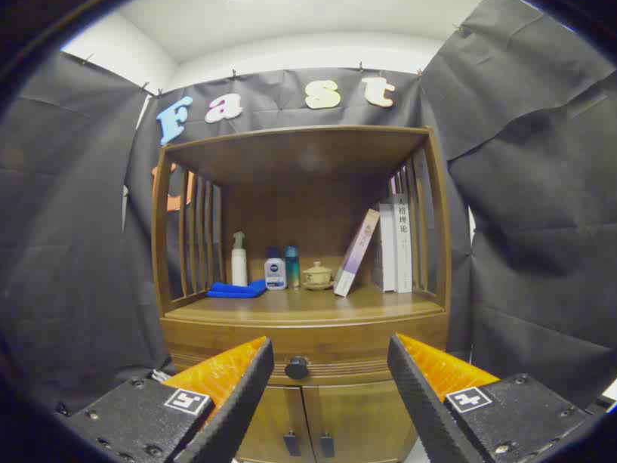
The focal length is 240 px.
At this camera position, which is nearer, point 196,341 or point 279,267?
point 196,341

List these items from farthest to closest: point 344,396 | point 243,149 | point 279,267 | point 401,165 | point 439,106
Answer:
point 439,106, point 279,267, point 401,165, point 243,149, point 344,396

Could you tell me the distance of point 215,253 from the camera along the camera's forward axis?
0.703 m

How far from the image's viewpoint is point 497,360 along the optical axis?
1.954ft

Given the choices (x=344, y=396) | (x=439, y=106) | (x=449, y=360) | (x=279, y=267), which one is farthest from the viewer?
(x=439, y=106)

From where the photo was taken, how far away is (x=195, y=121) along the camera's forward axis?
4.166 ft

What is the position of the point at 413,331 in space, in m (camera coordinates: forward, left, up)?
(0.348, -0.174, -0.193)

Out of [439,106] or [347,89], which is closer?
[439,106]

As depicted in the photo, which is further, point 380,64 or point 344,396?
point 380,64

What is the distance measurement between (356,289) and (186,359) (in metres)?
0.467

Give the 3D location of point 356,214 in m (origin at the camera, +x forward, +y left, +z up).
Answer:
(0.735, -0.147, 0.062)

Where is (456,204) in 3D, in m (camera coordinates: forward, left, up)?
(1.004, -0.702, 0.160)

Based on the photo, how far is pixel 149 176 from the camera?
3.679 feet

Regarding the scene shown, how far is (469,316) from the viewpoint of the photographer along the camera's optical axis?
2.902 feet

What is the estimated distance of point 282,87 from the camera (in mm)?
1305

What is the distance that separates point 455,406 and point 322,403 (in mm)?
409

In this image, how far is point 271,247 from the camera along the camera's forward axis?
2.324ft

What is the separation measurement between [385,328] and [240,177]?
57.5cm

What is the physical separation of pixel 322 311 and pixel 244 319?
0.483 ft

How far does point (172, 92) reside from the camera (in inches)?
50.93

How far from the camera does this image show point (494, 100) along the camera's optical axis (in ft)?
1.974

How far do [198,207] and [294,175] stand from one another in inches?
11.38

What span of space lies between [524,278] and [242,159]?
3.249ft
